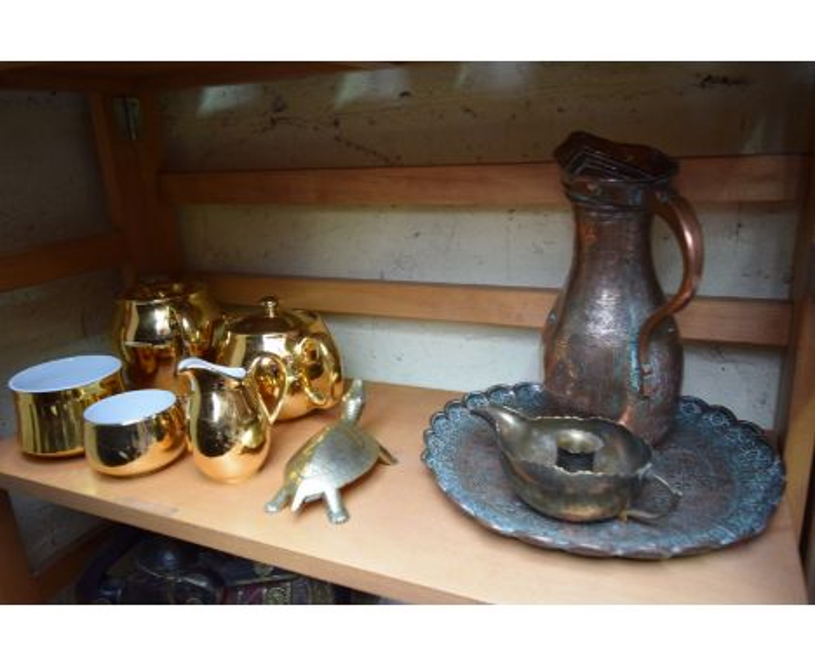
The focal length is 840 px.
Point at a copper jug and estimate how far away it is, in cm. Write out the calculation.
Pixel: (620, 286)
Edges: (620, 143), (620, 422)
Span in pixels = 422 - 143 = 279 px
Physical span ≈ 23.8 cm
Distance from the camera = focal length * physical span / span in pixels = 840 * 23.8 / 279 = 71.7 cm
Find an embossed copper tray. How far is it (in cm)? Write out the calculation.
Pixel: (683, 457)
Edges: (422, 457), (781, 496)
Span in pixels = sqrt((781 - 422)^2 + (496 - 457)^2) = 361 px
Physical span ≈ 30.7 cm
Distance from the camera = focal length * physical span / span in pixels = 840 * 30.7 / 361 = 71.4 cm
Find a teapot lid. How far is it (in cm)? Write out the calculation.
Pixel: (267, 319)
Edges: (229, 325), (298, 318)
Span in pixels = sqrt((298 - 229)^2 + (325 - 318)^2) = 69 px
Physical span ≈ 7.3 cm
Distance from the camera = focal length * physical span / span in pixels = 840 * 7.3 / 69 = 88.9 cm
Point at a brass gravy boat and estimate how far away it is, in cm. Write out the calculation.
Pixel: (575, 466)
Edges: (471, 410), (676, 504)
Span in pixels = sqrt((676 - 471)^2 + (504 - 410)^2) = 226 px
Physical span ≈ 18.7 cm
Distance from the camera = focal length * physical span / span in pixels = 840 * 18.7 / 226 = 69.5 cm
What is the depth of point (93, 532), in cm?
110.3
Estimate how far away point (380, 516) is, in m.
0.71
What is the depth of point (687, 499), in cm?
68.8
